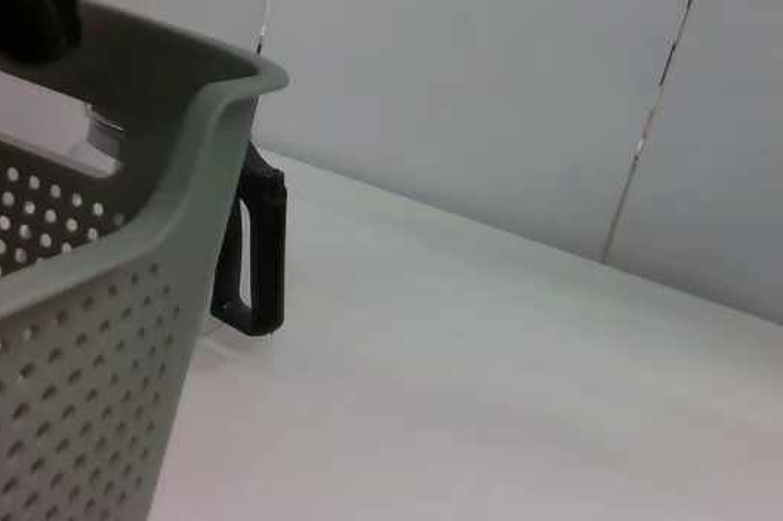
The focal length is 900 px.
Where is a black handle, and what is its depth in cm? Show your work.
Position in the image: (264, 194)
Opposite edges: (246, 333), (251, 145)
Apparent size = √((251 − 246)² + (333 − 145)²) = 188 px
Physical size ≈ 10.2 cm
Distance from the camera = focal length × physical size ÷ apparent size = 900 × 10.2 ÷ 188 = 48.8 cm
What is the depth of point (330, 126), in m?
0.897
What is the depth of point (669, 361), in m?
0.658
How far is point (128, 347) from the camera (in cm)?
25.2
